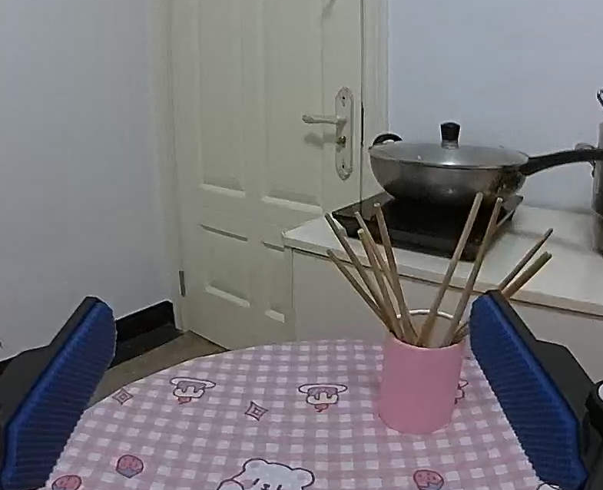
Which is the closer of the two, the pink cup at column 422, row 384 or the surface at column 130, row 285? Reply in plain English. Of the surface at column 130, row 285 and the pink cup at column 422, row 384, the one nearer the lens is the pink cup at column 422, row 384.
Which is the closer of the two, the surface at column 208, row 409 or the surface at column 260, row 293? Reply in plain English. Of the surface at column 260, row 293 and the surface at column 208, row 409, the one nearer the lens is the surface at column 208, row 409.
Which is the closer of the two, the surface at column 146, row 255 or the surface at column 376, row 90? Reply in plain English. Of the surface at column 376, row 90 and the surface at column 146, row 255, the one nearer the lens is the surface at column 376, row 90.
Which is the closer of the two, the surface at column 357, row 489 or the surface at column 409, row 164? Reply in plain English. Of the surface at column 409, row 164 and the surface at column 357, row 489, the one nearer the lens is the surface at column 357, row 489.
